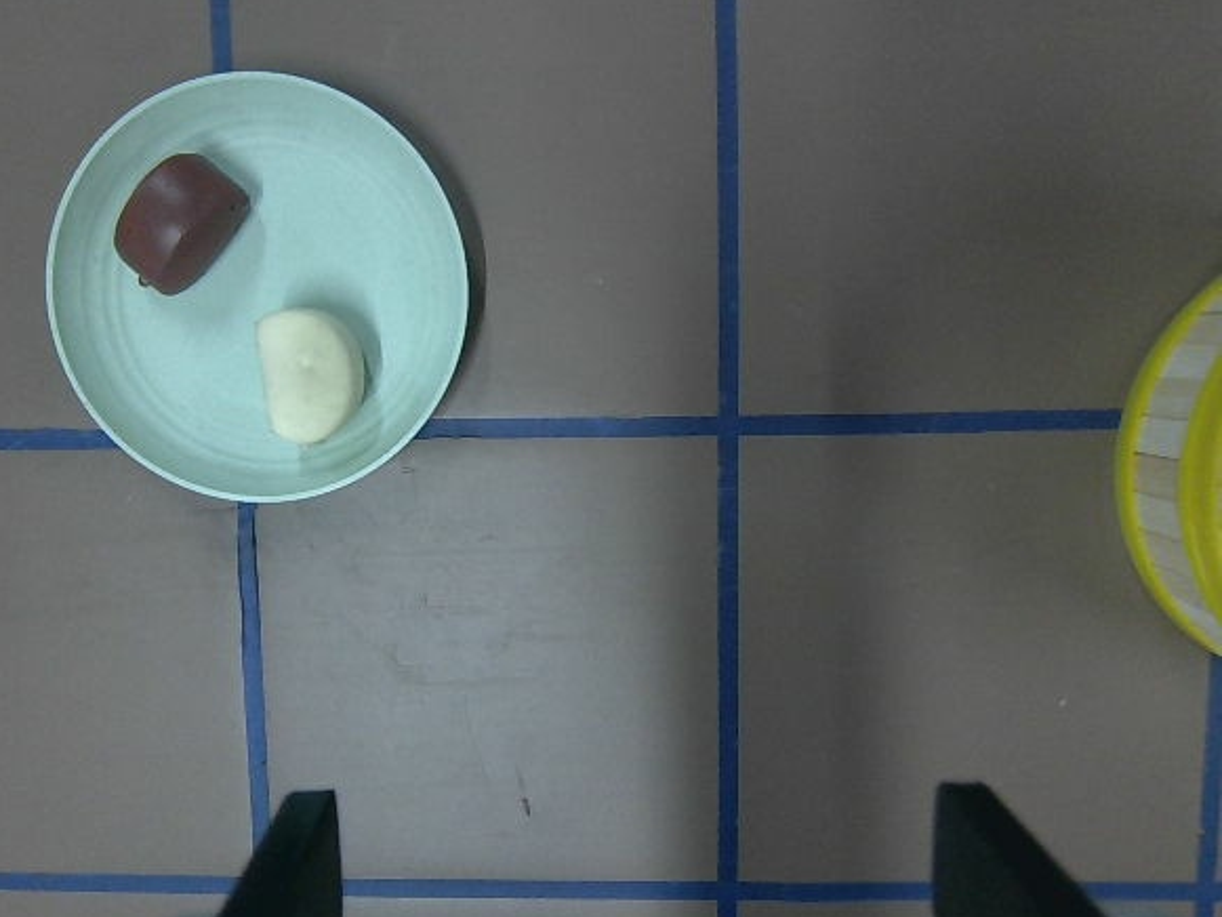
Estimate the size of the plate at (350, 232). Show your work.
True span ≈ 20.0 cm
Edges: (104, 135), (409, 440)
Span in pixels = √((409 − 104)² + (440 − 135)²) = 431 px
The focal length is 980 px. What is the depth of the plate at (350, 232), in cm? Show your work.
Depth = focal length × true span / span in pixels = 980 × 20.0 / 431 = 45.5 cm
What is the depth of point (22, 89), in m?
0.477
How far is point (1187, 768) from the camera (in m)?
0.484
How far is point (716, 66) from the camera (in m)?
0.461
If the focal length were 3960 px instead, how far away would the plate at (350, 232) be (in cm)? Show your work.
Depth = focal length × true span / span in pixels = 3960 × 20.0 / 431 = 183.8 cm
